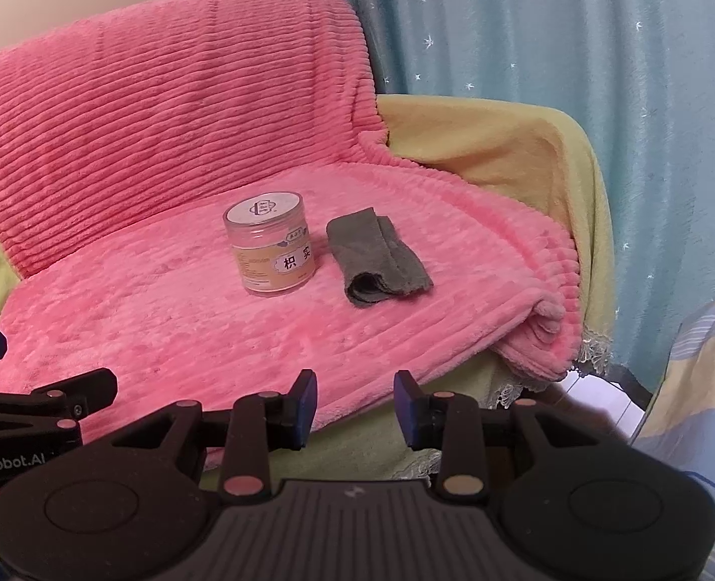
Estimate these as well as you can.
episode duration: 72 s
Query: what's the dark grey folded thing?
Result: It's a folded piece of cloth, like a small towel or rag.
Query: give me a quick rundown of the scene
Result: A black gripper faces a seat or sofa draped in a fluffy pink cover. A clear tub with a label and a folded dark cloth sit on it. Behind are a yellowish cover and a blue curtain.
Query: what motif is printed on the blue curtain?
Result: small white stars
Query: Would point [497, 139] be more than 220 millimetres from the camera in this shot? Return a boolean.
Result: True
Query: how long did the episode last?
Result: 72 seconds
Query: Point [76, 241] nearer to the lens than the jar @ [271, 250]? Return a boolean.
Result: False
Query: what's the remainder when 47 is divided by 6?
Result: The remainder is 5, since 6 times 7 is 42.
